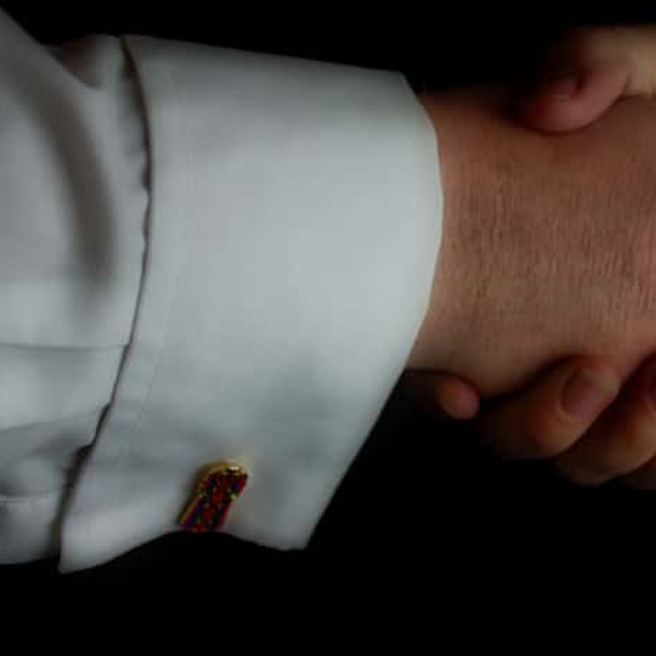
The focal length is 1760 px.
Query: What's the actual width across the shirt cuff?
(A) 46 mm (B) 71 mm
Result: B
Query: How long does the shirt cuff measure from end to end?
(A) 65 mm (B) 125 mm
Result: B
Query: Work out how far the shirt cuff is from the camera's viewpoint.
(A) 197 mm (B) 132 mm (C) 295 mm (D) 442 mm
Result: D
